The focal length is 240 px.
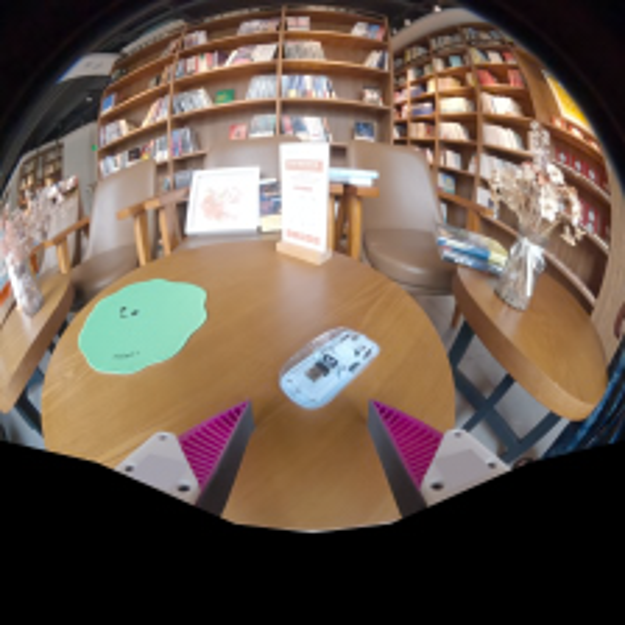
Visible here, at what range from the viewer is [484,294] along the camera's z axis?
0.39m

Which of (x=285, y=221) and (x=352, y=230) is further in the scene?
(x=352, y=230)

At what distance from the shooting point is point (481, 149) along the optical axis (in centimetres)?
144.9

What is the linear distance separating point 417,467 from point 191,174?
2.14 m

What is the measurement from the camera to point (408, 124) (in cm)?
257.1

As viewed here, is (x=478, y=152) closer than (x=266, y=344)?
No

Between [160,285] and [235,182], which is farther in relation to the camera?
[235,182]

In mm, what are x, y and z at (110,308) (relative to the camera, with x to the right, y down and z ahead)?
(-353, -6, 313)

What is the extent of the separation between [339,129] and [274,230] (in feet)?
4.98

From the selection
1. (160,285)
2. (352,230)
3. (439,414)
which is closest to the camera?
(439,414)

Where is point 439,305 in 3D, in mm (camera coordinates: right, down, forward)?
(787, -38, 1376)

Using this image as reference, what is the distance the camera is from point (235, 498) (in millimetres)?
137

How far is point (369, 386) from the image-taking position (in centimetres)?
23.1

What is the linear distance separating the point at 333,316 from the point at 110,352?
31.4 centimetres

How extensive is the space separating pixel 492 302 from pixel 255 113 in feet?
7.16

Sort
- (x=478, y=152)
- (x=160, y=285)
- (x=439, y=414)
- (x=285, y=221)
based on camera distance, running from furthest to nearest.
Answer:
(x=478, y=152) > (x=285, y=221) > (x=160, y=285) > (x=439, y=414)

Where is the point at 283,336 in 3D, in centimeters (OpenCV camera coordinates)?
(-3.5, 2.9, 28.6)

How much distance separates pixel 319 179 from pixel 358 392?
1.075 ft

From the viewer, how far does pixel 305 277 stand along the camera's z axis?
397mm

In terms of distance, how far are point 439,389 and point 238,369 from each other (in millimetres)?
214

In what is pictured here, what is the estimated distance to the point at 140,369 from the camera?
226 millimetres

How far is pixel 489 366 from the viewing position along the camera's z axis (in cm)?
91.6

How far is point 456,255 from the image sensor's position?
0.48 metres
